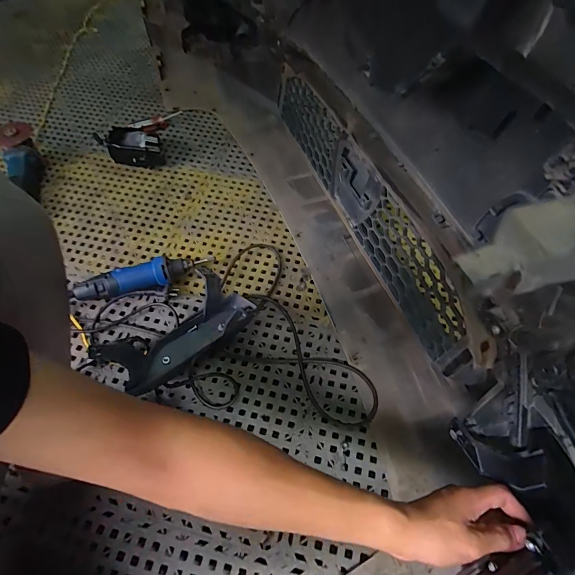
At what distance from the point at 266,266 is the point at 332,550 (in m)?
0.525

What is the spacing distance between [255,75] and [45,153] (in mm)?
623

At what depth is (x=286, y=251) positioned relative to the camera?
0.801 meters

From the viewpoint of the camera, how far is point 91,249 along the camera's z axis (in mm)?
804

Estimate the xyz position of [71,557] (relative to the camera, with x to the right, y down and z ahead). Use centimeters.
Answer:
(-31.5, 39.4, 50.5)

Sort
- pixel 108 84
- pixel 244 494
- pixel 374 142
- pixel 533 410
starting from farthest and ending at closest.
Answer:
1. pixel 108 84
2. pixel 374 142
3. pixel 533 410
4. pixel 244 494

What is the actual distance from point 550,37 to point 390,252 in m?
0.487

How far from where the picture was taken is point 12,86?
3.856 ft

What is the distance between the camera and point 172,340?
0.663 m

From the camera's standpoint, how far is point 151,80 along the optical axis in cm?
110.7

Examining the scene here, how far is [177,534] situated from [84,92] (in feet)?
4.405

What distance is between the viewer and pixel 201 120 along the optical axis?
1.029 meters

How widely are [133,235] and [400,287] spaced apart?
0.613 meters

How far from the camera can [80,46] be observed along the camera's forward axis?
121.9cm

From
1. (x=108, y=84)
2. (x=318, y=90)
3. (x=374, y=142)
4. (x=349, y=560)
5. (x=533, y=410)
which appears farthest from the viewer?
(x=108, y=84)

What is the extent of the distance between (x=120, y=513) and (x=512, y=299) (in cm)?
64.4

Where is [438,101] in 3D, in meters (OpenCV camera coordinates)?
(0.222, -0.273, 0.511)

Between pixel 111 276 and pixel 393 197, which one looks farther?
pixel 111 276

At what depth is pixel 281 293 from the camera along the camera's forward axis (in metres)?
0.749

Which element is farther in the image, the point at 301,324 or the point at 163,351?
the point at 301,324

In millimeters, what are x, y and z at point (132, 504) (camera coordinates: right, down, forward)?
(-241, 338, 539)

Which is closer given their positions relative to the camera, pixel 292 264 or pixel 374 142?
pixel 374 142

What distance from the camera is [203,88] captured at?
1061 mm
